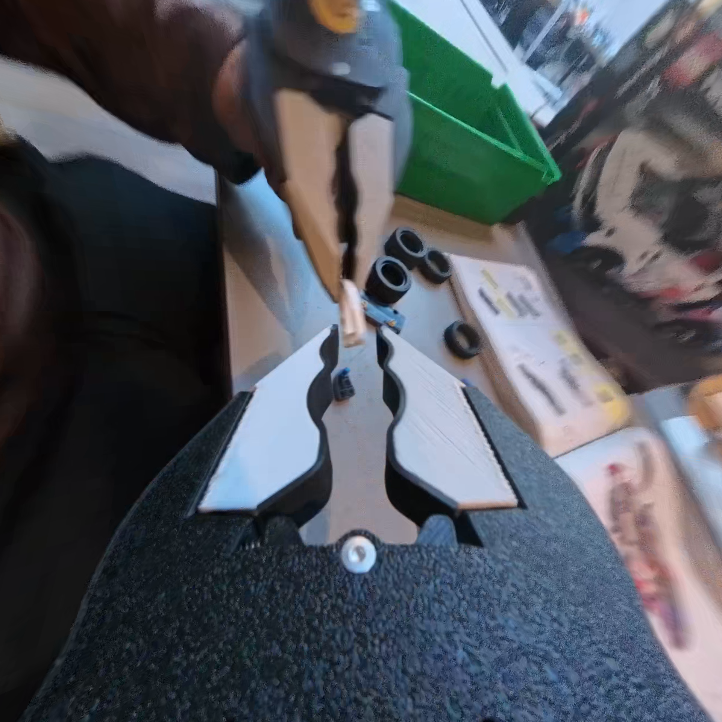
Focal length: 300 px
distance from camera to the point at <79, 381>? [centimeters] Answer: 24.0 centimeters.
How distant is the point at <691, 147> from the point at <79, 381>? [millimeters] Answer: 687 millimeters or so.
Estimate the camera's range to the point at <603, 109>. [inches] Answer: About 17.3 inches from the camera.
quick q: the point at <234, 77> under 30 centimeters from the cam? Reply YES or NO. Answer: YES.
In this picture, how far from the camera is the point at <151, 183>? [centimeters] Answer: 35.8 centimeters from the camera.
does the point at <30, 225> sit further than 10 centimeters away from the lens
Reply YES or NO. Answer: YES.
